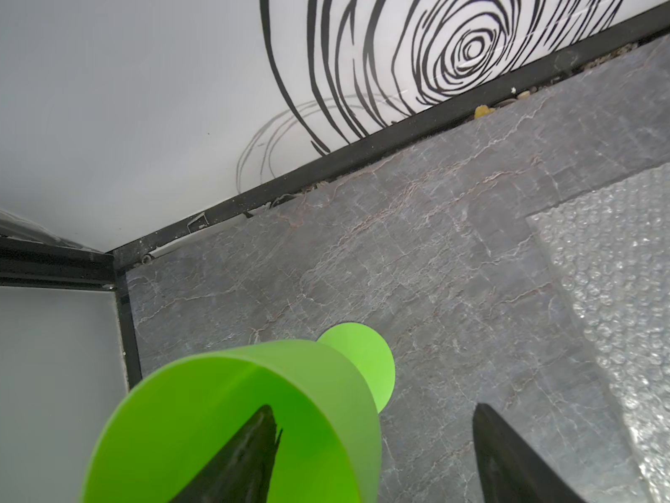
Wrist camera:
measured depth of the bubble wrap sheet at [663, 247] (centimeters) = 21.4
L/R of the bubble wrap sheet w.r.t. gripper = right
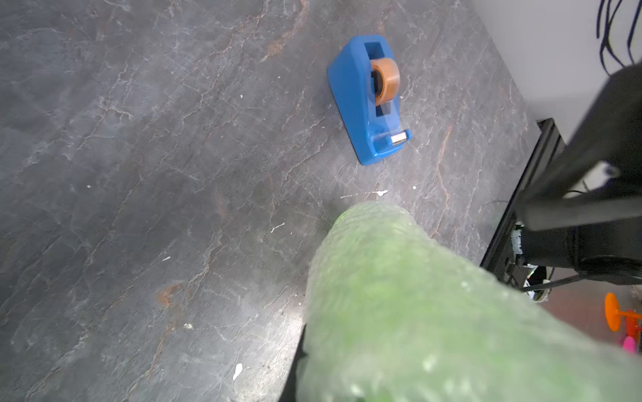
measured depth of the orange tape roll (centimeters) = 22.1
L/R of the orange tape roll w.r.t. gripper = right
